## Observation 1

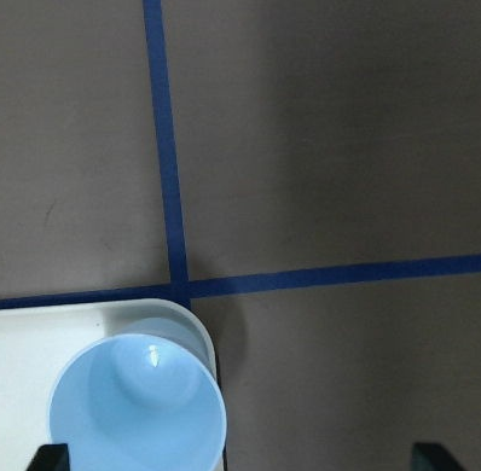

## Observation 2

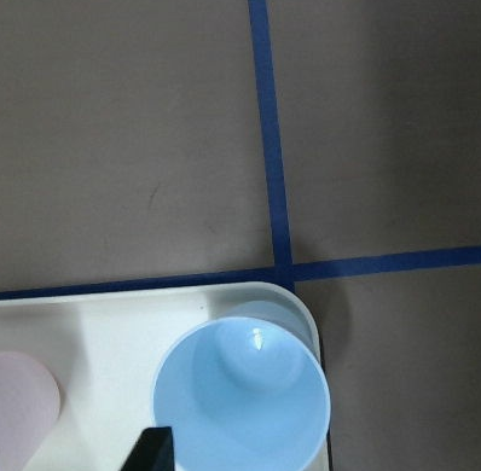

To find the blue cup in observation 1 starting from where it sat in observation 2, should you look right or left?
Left.

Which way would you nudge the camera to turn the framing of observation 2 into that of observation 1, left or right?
Right.

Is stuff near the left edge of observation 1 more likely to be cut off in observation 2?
No.

